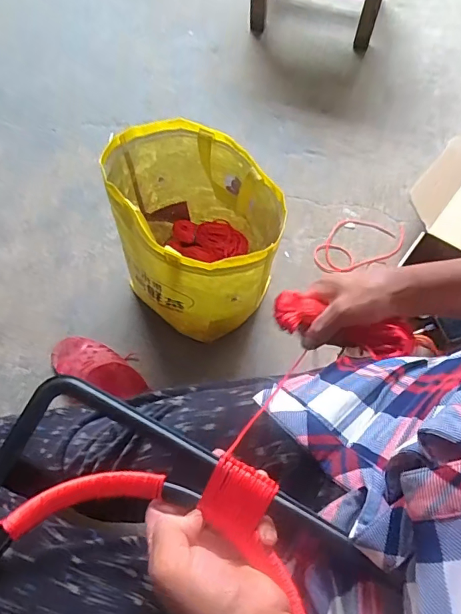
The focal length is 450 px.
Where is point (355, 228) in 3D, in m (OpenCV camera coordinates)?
(0.242, -0.146, 0.902)

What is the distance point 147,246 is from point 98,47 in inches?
28.31

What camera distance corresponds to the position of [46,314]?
830 mm

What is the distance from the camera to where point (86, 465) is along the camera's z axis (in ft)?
1.566

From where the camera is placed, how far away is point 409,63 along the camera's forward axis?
105.9 cm

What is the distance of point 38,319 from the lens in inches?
32.51

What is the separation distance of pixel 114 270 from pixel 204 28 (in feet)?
2.062

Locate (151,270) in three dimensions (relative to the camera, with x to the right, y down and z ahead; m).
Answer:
(-0.115, -0.049, 0.659)

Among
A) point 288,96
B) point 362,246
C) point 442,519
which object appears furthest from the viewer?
point 288,96

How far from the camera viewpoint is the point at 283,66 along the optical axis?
1.108 m

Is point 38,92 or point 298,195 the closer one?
point 298,195

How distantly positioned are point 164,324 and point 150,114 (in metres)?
0.532

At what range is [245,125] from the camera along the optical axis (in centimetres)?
101.7

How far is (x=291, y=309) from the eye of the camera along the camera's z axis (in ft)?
1.568

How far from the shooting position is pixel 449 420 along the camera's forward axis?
25.4cm

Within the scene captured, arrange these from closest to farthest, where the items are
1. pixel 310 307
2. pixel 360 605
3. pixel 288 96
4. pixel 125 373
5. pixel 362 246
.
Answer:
1. pixel 360 605
2. pixel 310 307
3. pixel 125 373
4. pixel 362 246
5. pixel 288 96

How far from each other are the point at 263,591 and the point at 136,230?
48.1cm

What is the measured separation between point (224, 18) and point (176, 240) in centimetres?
59.3

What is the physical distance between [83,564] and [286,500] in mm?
182

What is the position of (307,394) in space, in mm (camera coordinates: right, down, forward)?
(69, 81, 397)

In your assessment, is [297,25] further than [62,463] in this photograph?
Yes

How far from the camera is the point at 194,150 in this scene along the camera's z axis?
0.736m
